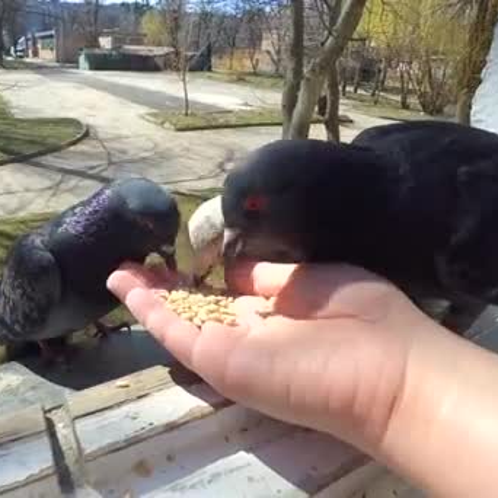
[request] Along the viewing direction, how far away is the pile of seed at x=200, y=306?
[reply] 36.8 centimeters
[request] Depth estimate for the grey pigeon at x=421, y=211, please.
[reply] 37.3 centimeters
